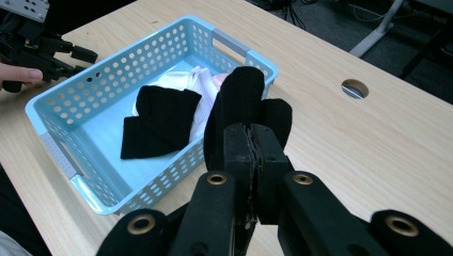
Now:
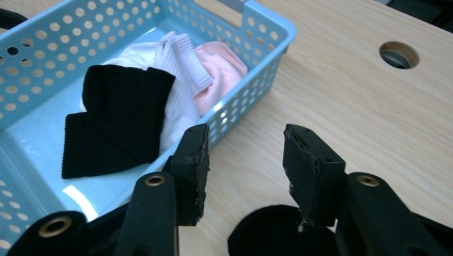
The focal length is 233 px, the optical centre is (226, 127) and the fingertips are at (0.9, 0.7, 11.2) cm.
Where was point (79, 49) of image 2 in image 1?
[134, 74]
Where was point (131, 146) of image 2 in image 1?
[170, 138]
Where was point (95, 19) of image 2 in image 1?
[147, 55]
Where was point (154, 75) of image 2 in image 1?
[188, 94]
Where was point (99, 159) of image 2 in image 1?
[146, 147]
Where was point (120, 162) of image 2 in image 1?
[160, 149]
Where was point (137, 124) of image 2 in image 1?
[174, 125]
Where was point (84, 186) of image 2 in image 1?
[134, 164]
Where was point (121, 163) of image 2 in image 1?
[161, 150]
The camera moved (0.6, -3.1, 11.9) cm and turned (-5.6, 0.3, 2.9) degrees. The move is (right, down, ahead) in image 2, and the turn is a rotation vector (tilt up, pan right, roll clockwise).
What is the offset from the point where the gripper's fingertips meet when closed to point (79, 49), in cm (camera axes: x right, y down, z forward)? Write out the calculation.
Same point in image 1: (134, 74)
Lens distortion: small
Without the rotation = (134, 74) rotated by (5.6, -0.3, -2.9) degrees = (127, 54)
Shift in x = 127 - 79 = 48 px
Pixels from centre = 127 - 226 = -99 px
Depth = (focal length * move right - pixels from centre * move ahead) / shift = (233 * 0.6 - (-99) * 11.9) / 48 = (139.8 - (-1178.1)) / 48 = 1317.9 / 48 = 27.5 cm
Right of the camera ~ -17.5 cm
Down from the camera ~ -9.3 cm
From the fingertips = (right, down, depth) - fingertips = (-17.5, -9.3, 27.5) - (0.9, 0.7, 11.2) = (-18.4, -10.0, 16.3) cm
Between the fingers? no
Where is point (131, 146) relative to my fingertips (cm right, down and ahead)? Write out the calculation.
Same point in image 1: (170, 138)
Lens distortion: small
Without the rotation = (170, 138) rotated by (5.6, -0.3, -2.9) degrees = (169, 118)
Shift in x = 169 - 131 = 38 px
Pixels from centre = 169 - 226 = -57 px
Depth = (focal length * move right - pixels from centre * move ahead) / shift = (233 * 0.6 - (-57) * 11.9) / 38 = (139.8 - (-678.3)) / 38 = 818.1 / 38 = 21.5 cm
Right of the camera = (x - centre x) * depth / focal length = (131 - 226) * 21.5 / 233 = -8.8 cm
Down from the camera = (y - centre y) * depth / focal length = (146 - 127) * 21.5 / 233 = 1.8 cm
From the fingertips = (right, down, depth) - fingertips = (-8.8, 1.8, 21.5) - (0.9, 0.7, 11.2) = (-9.7, 1.1, 10.3) cm
Between the fingers? no
